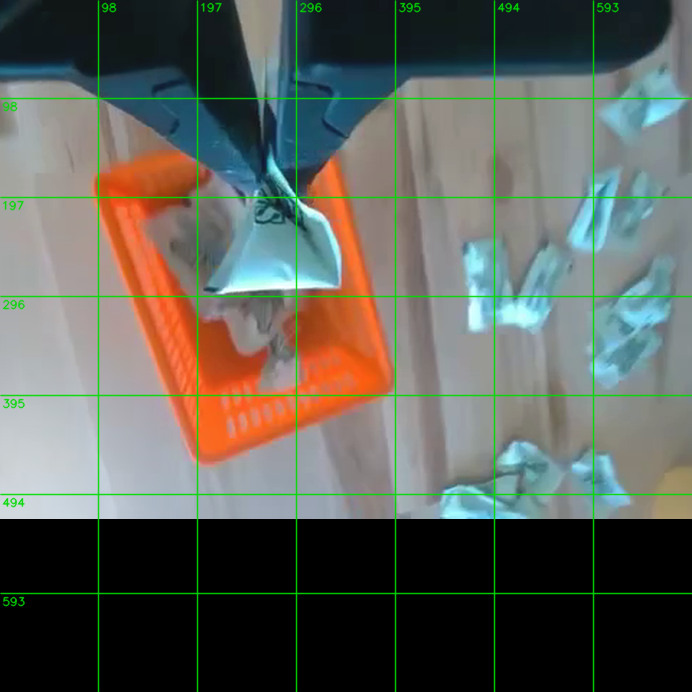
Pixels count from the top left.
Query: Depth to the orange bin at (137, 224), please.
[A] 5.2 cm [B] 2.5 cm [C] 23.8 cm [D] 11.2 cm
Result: [C]
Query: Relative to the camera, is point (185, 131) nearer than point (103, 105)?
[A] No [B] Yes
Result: [B]
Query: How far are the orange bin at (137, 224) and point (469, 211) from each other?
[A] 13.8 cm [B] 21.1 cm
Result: [B]
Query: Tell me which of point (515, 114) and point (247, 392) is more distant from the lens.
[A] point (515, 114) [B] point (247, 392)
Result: [A]
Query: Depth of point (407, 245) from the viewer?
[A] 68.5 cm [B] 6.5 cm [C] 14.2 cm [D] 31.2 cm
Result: [D]
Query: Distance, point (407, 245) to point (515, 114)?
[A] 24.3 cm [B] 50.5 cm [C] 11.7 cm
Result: [C]
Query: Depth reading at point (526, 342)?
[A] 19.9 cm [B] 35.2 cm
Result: [B]
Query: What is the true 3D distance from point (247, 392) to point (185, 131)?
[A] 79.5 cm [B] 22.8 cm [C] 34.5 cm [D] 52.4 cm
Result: [B]
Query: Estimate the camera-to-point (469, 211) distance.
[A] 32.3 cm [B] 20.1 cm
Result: [A]
